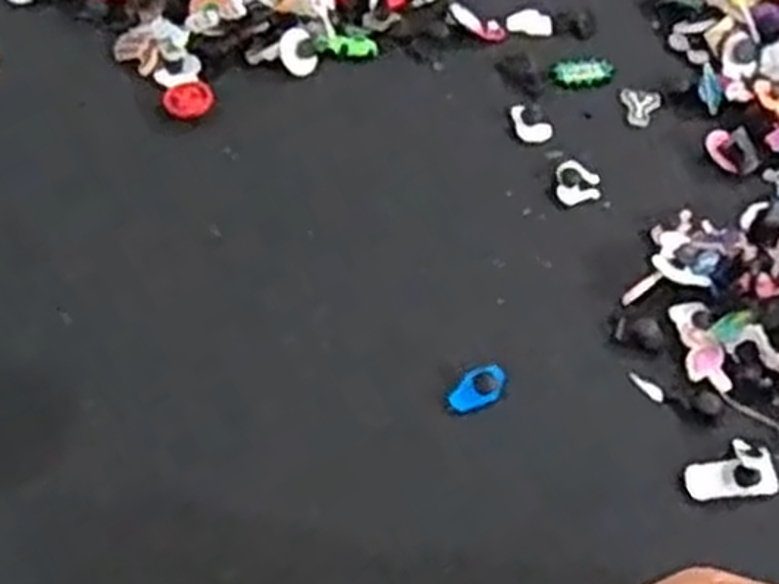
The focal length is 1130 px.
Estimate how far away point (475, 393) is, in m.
0.522
